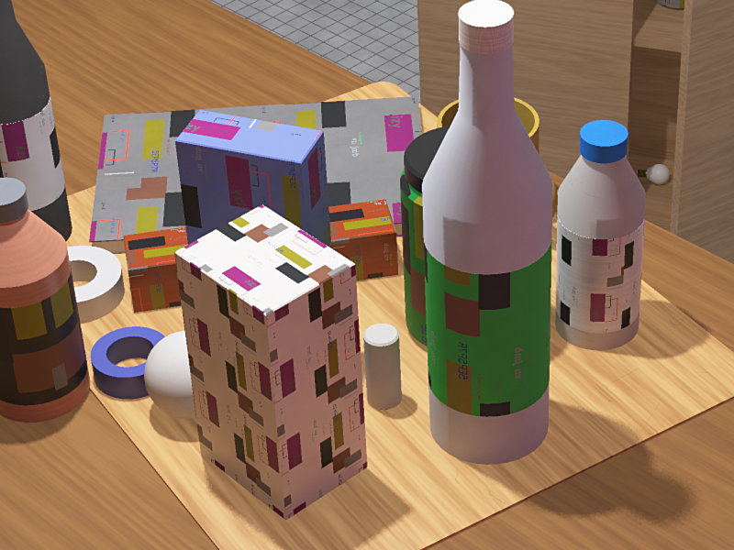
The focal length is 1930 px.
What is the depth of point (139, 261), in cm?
132.5
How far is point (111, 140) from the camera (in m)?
1.494
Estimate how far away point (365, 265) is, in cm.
135.2
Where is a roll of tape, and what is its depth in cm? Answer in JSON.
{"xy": [118, 352], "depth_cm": 129.5}
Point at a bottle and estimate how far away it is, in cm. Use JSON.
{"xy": [599, 243], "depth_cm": 123.3}
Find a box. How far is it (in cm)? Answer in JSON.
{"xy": [274, 358], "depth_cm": 109.6}
